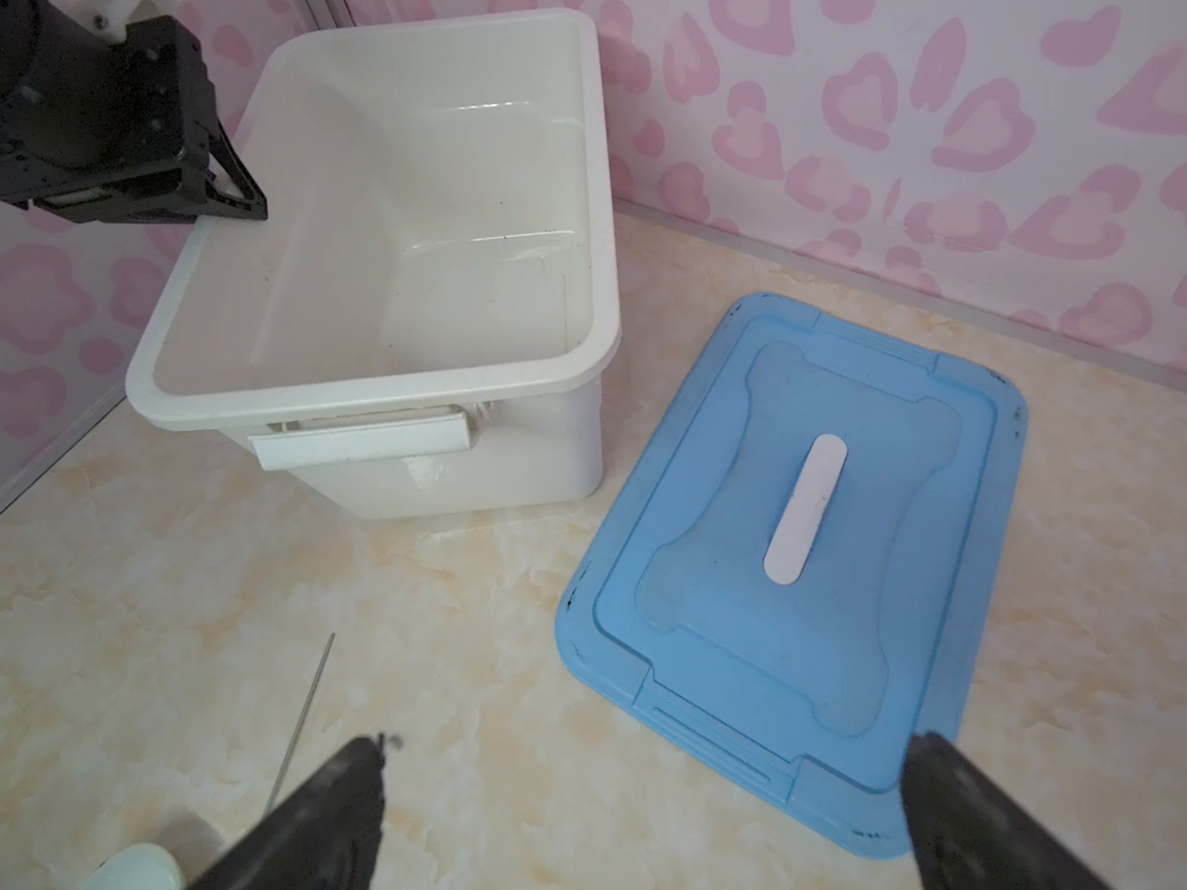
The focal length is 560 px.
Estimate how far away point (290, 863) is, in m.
0.070
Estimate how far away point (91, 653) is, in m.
0.382
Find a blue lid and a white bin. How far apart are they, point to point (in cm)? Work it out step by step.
Blue lid: pixel (791, 680), depth ≈ 33.4 cm
White bin: pixel (387, 333), depth ≈ 48.6 cm
Gap in the image plane ≈ 38.1 cm
Depth gap = 48.6 − 33.4 = 15.2 cm
Straight-line distance = √(gap in the image plane² + depth gap²) = √(38.1² + 15.2²) = 41.0 cm
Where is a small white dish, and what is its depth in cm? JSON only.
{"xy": [137, 881], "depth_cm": 31.3}
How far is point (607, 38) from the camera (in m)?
0.481
